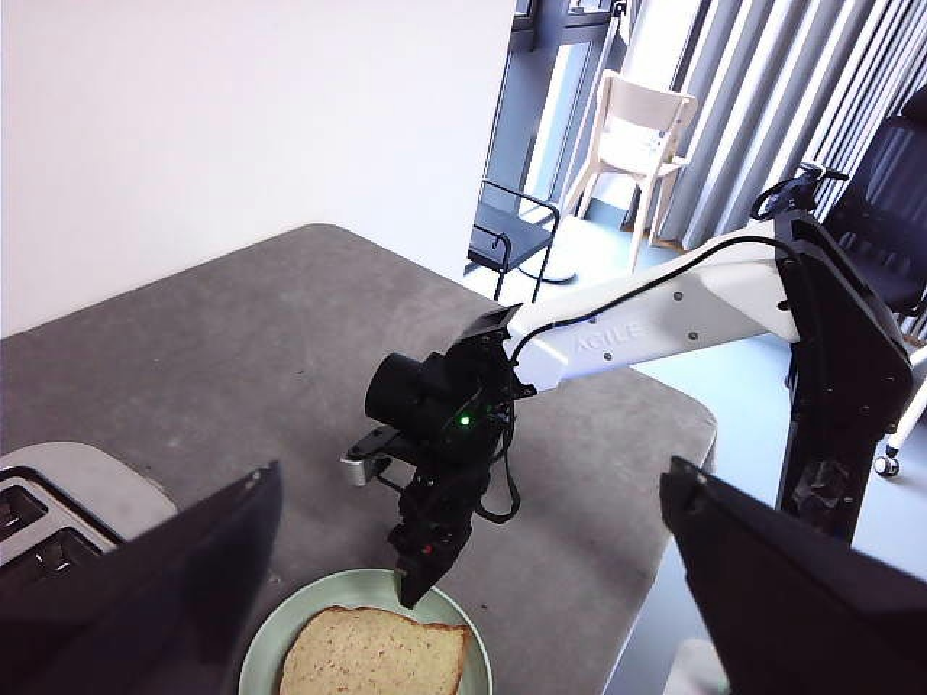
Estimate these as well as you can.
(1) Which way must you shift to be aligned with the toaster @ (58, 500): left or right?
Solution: The toaster @ (58, 500)? left.
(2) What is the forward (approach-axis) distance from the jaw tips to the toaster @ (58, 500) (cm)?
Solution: 25 cm or so.
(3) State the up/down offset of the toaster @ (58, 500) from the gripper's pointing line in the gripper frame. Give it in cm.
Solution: Just 17 cm down.
